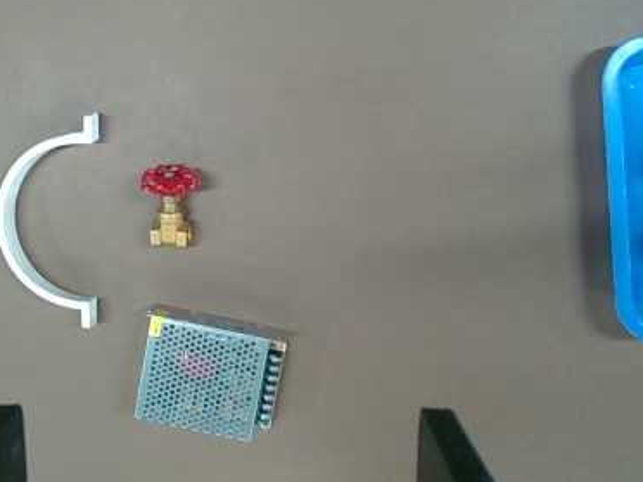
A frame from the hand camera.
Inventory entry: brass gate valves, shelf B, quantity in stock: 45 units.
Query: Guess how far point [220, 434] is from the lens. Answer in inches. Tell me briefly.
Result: About 24.6 in.
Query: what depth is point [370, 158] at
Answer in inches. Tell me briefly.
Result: It's 24.3 in away.
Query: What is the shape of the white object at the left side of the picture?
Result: A semicircular arc with flanged ends
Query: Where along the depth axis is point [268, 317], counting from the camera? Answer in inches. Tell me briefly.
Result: That's 25.1 in.
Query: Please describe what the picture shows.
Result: The picture shows a white curved bracket, a brass valve with a red handwheel, a perforated metal power supply and part of a blue tray on a plain grey-brown surface, with dark gripper fingers at the bottom edge.
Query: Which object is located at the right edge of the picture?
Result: A blue tray
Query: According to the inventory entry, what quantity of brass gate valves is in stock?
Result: 45 units
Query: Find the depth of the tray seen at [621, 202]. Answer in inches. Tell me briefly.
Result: That's 23.4 in.
